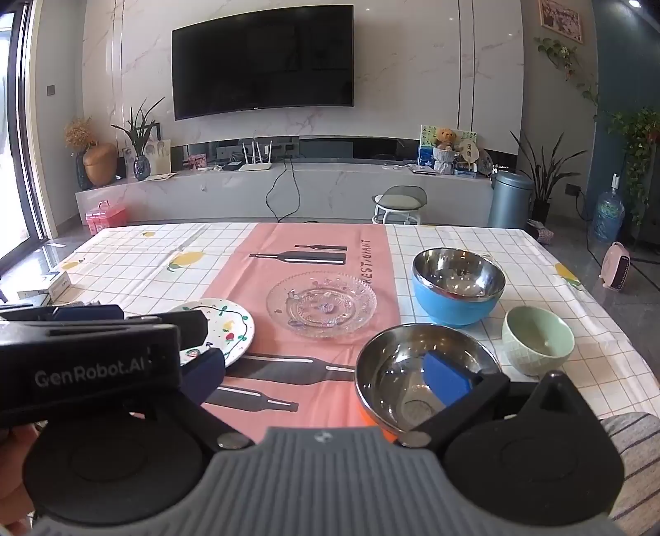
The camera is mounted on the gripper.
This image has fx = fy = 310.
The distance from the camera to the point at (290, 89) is 162 cm.
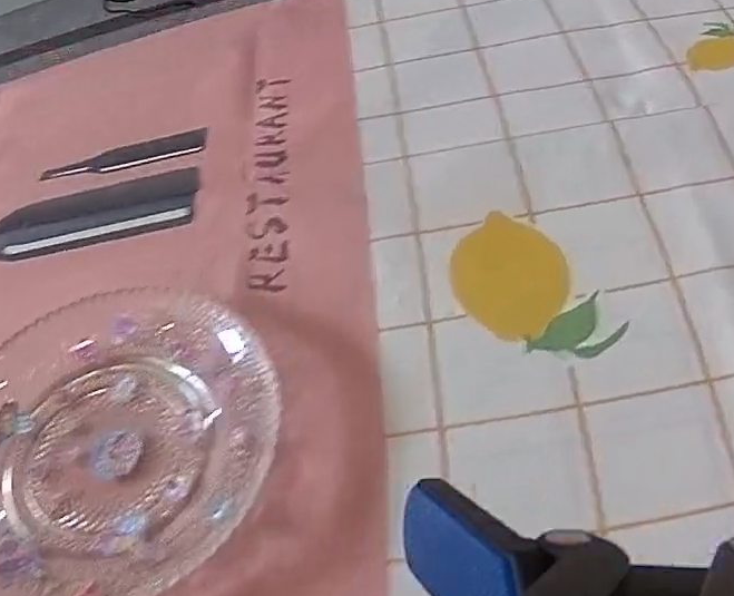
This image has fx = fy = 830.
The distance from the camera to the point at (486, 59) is 43 cm.
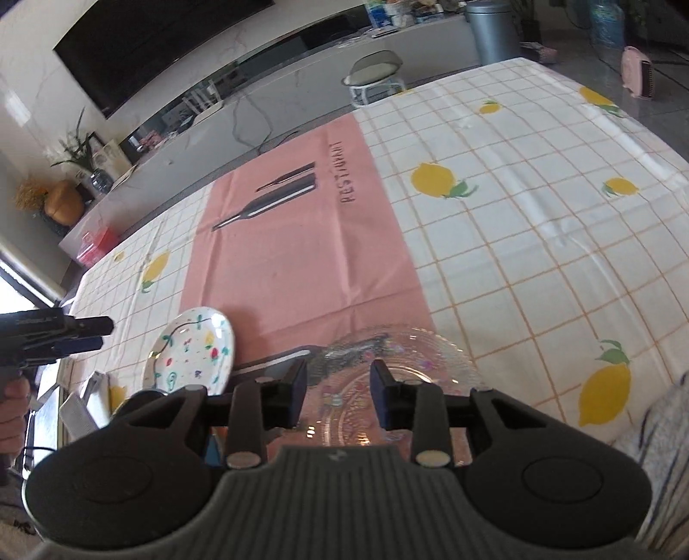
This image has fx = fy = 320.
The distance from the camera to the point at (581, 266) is 21 cm.
